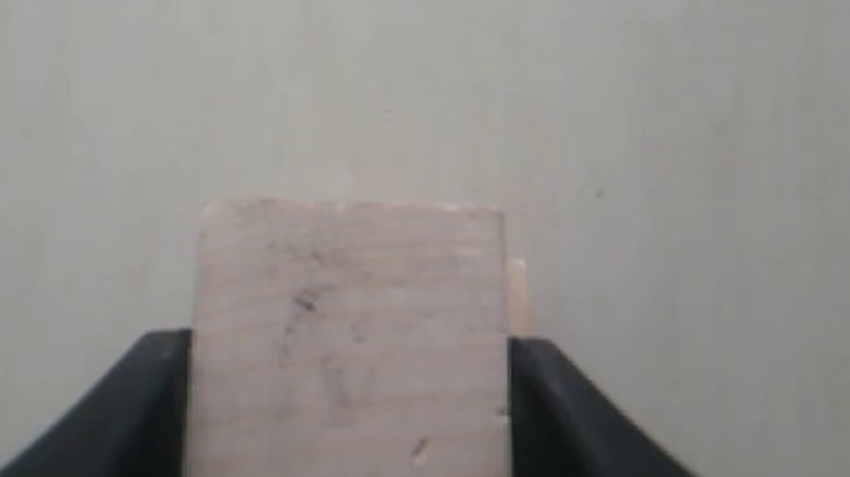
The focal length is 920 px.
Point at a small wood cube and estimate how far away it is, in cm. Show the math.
Position in the image: (347, 382)
Edges: (191, 356), (506, 364)
Size in pixels = √((506 - 191)² + (364 - 356)²) = 315 px
Real size ≈ 3.8 cm
Distance = focal length · real size / size in pixels = 920 · 3.8 / 315 = 11.1 cm
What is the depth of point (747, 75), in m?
0.364
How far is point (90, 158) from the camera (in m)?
0.381
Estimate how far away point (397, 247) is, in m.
0.124
